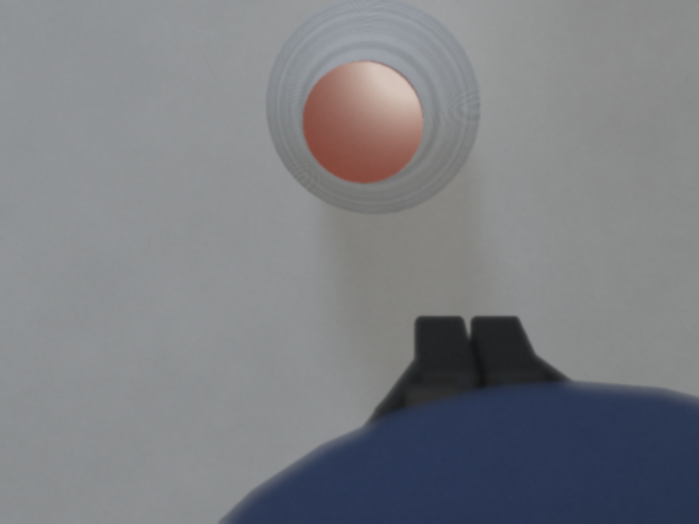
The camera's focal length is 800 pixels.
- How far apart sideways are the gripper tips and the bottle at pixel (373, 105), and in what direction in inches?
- 0.7 inches to the left
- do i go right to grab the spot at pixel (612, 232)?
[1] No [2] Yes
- [2] Yes
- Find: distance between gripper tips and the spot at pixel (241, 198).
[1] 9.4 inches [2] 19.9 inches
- [1] 9.4 inches
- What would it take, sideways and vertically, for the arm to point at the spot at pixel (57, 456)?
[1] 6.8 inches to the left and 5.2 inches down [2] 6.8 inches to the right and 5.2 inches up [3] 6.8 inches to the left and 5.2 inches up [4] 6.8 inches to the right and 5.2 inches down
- [1] 6.8 inches to the left and 5.2 inches down
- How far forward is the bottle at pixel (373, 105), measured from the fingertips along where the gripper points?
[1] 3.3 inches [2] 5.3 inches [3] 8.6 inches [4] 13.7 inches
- [1] 3.3 inches
